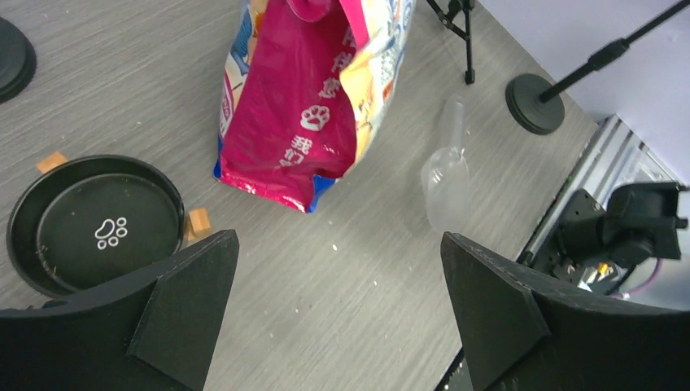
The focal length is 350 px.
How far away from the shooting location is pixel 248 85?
0.26 metres

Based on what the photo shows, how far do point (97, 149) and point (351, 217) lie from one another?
0.28 m

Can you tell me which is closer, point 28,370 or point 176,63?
point 28,370

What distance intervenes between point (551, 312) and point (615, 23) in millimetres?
706

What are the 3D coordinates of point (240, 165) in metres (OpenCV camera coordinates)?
(-0.106, -0.031, 0.357)

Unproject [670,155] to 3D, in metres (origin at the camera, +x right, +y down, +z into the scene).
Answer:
(0.595, -0.076, 0.636)

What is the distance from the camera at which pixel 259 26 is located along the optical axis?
23.5 centimetres

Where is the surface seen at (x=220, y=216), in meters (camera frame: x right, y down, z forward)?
(-0.133, 0.021, 0.377)

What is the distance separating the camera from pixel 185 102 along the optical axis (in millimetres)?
404

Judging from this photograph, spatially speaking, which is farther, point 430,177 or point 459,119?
point 459,119

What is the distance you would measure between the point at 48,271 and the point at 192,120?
0.653 ft

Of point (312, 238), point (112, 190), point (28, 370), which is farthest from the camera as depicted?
point (312, 238)

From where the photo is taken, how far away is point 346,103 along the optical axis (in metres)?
0.25

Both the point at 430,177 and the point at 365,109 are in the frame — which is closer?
the point at 365,109

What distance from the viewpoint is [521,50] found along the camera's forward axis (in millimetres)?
626

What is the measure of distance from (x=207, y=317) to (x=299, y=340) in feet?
0.88

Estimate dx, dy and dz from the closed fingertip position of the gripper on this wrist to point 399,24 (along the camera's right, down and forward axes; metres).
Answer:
(0.039, -0.131, 0.080)

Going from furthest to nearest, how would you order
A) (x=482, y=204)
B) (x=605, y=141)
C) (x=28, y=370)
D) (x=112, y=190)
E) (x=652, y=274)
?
(x=605, y=141) → (x=652, y=274) → (x=482, y=204) → (x=112, y=190) → (x=28, y=370)

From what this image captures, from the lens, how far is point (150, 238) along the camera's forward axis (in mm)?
328

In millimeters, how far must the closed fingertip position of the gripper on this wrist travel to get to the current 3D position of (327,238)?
259

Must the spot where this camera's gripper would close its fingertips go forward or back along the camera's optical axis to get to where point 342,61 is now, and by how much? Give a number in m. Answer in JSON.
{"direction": "forward", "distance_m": 0.078}

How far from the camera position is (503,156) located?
532 millimetres

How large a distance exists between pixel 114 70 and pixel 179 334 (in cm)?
40.4

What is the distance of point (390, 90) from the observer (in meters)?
0.27

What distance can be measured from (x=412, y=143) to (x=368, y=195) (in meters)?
0.11

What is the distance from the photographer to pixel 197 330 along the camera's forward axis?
10.8 centimetres

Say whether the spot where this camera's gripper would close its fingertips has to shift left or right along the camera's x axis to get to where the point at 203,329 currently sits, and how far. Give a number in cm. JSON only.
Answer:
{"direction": "left", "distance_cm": 4.2}
